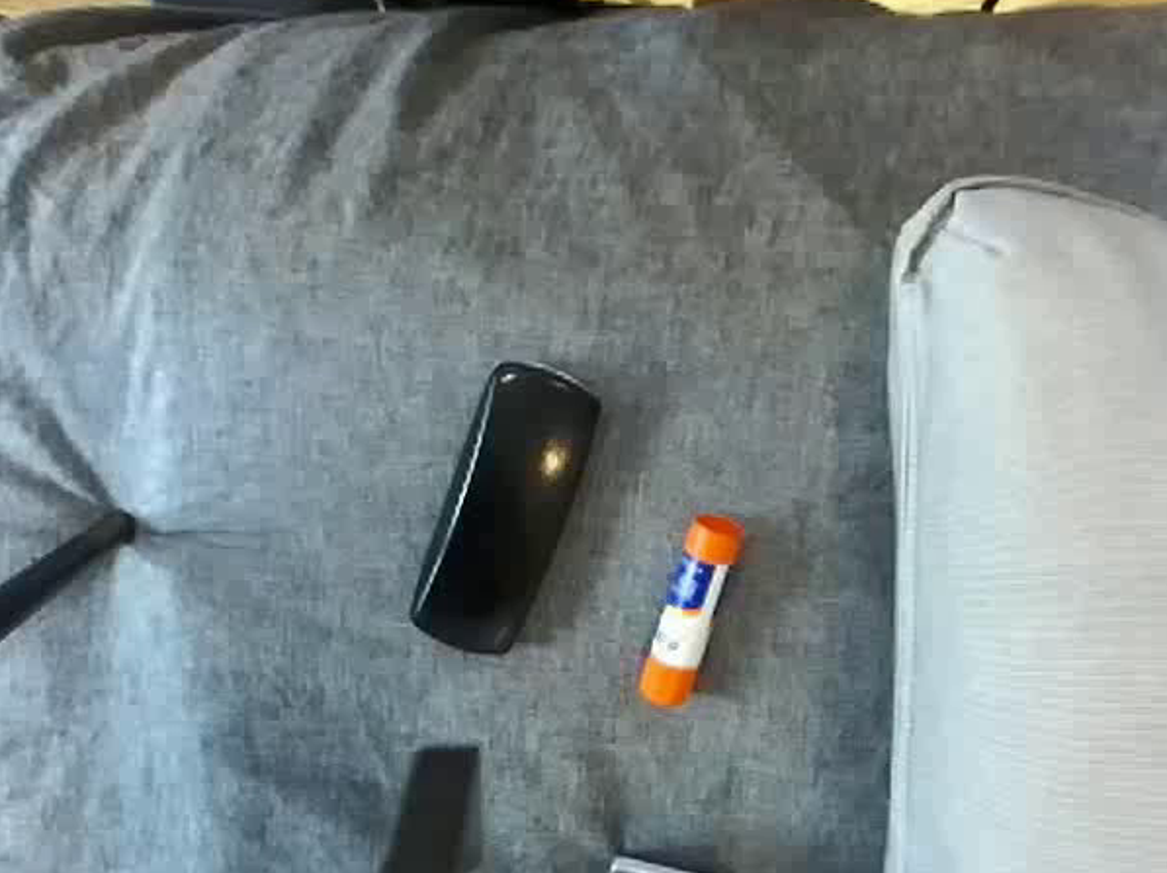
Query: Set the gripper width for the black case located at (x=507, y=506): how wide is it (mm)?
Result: around 65 mm
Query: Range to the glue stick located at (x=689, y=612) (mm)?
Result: around 752 mm
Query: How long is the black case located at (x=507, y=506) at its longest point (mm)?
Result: around 159 mm
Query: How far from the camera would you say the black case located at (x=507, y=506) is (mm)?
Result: around 764 mm
